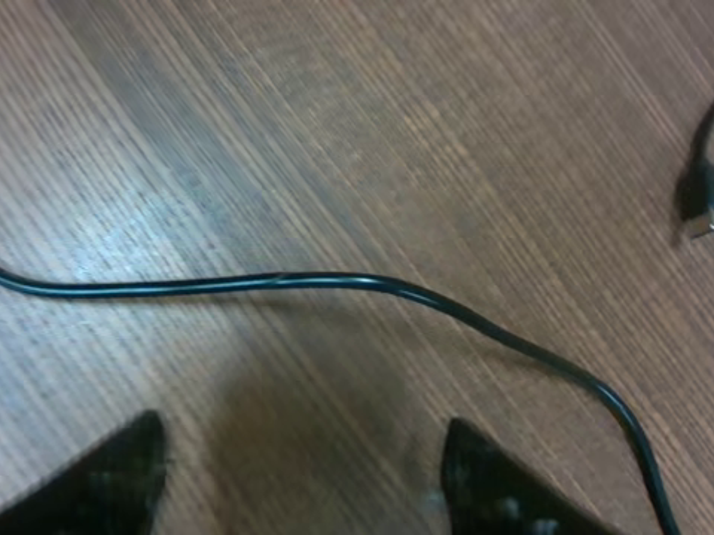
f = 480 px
How far should the hand move laterally to line up with the plug, in centimeters? Answer: Maybe 12.5 centimetres right.
up or down in the cam view to aim at the plug Answer: Shift up.
Would the plug remain out ahead of the end effector after it moves 4 centimetres forward? Answer: yes
